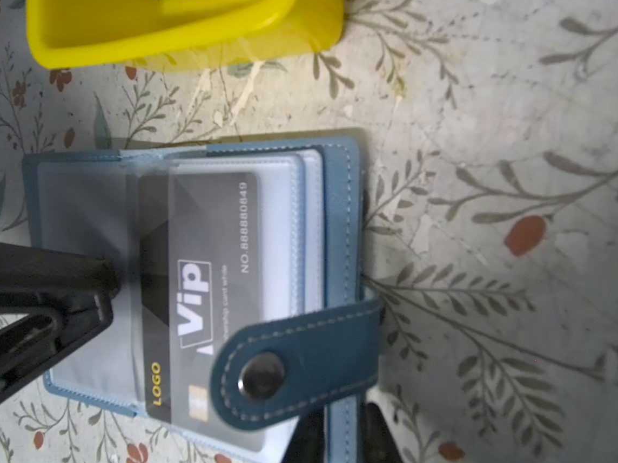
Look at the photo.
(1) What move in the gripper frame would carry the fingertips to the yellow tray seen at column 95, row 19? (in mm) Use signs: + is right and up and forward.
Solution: -81, 89, 68
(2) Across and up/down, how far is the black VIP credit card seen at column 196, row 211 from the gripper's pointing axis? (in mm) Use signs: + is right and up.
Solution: -47, 39
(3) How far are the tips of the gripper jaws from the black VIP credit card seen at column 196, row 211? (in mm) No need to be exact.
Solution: 73
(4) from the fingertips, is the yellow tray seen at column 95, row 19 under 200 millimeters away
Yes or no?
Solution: Yes
